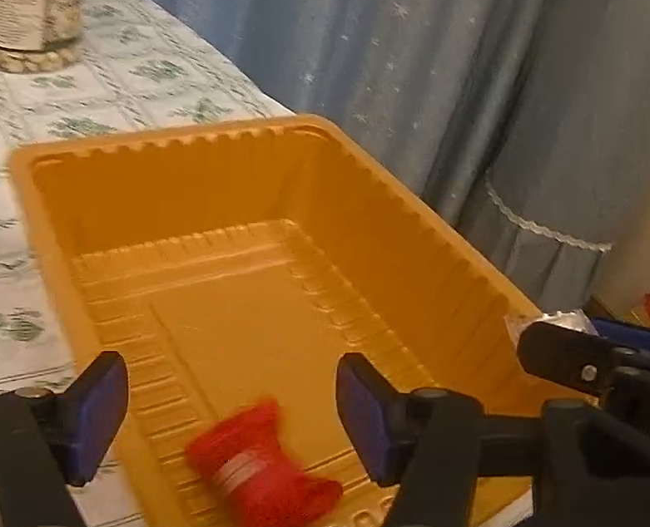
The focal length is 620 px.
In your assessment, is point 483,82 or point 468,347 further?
point 483,82

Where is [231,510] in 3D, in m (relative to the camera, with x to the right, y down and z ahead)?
(-0.036, 0.103, 0.242)

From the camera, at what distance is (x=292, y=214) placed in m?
0.414

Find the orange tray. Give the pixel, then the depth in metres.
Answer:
[166,153], 0.343 metres

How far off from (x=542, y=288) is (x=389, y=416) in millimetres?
1388

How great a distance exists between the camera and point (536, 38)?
3.994 ft

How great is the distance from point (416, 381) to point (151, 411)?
14.4 cm

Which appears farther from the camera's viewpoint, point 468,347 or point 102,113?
point 102,113

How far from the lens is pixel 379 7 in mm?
1161

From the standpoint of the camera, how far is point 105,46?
555 millimetres

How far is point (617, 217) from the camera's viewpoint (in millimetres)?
1299

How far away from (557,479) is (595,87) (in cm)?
120.5

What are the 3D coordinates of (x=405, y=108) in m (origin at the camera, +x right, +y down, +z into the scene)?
(0.181, -0.334, 1.325)

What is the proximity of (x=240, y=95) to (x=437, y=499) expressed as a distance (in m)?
0.497

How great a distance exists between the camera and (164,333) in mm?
315

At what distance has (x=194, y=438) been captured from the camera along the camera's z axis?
27.2 centimetres

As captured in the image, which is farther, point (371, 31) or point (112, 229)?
point (371, 31)

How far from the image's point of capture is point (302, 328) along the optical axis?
13.71 inches
